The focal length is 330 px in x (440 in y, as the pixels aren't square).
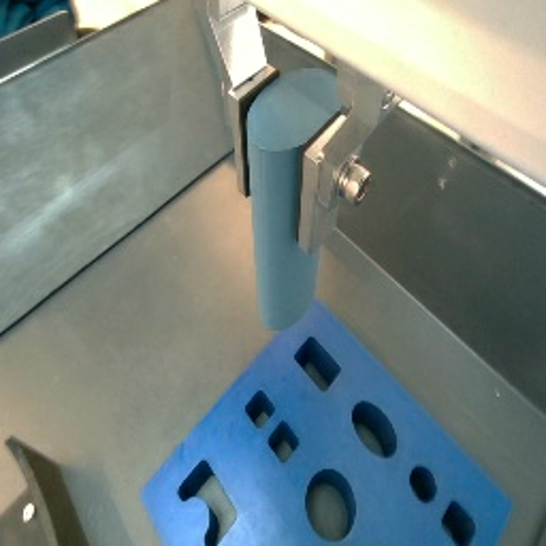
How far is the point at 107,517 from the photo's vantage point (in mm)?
334

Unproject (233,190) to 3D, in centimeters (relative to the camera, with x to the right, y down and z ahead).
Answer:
(-5.4, -10.0, 54.0)

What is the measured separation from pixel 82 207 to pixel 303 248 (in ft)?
1.393

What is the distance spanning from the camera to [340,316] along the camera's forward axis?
0.426m

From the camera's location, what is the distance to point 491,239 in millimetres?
344

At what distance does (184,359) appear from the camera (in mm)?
410

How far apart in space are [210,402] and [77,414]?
0.155 meters

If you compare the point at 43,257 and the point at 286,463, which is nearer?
the point at 286,463

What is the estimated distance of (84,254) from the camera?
1.567 feet

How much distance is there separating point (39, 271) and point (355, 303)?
0.425 meters

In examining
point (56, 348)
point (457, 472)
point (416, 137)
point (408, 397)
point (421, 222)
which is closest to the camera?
point (457, 472)

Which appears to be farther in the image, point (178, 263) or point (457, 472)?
point (178, 263)

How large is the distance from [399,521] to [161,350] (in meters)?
0.293

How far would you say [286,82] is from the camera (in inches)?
5.12

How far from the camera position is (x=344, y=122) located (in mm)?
107

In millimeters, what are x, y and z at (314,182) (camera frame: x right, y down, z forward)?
(16, -23, 113)

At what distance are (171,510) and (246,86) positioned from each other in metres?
0.277

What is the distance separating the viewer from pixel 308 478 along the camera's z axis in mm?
296

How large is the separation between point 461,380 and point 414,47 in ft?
1.288

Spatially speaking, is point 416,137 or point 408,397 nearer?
point 408,397

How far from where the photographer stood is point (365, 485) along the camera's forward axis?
0.292m

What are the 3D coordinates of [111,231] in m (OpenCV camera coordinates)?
(-0.231, -0.046, 0.494)

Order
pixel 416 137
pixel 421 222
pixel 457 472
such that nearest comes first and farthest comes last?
pixel 457 472
pixel 416 137
pixel 421 222
